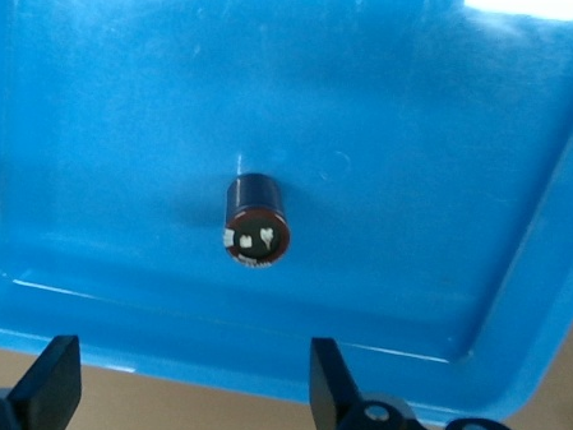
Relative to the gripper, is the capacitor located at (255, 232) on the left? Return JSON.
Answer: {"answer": false}
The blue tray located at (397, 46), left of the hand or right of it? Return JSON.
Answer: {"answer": "right"}
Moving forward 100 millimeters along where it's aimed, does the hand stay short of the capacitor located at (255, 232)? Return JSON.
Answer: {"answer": false}
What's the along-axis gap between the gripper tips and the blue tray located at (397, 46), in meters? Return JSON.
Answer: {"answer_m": 0.083}
